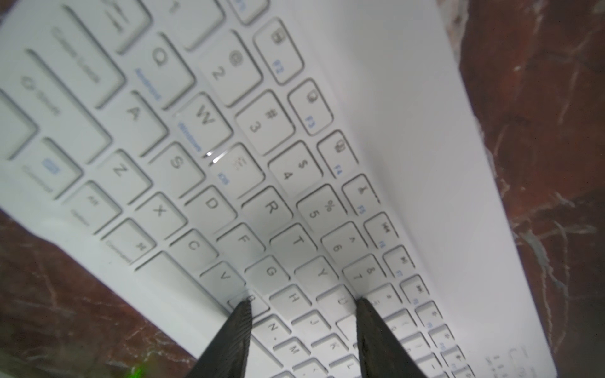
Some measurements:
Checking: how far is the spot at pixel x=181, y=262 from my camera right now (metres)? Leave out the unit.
0.084

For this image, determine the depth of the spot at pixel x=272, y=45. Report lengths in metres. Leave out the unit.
0.060

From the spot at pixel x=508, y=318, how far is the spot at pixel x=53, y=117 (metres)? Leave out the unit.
0.191

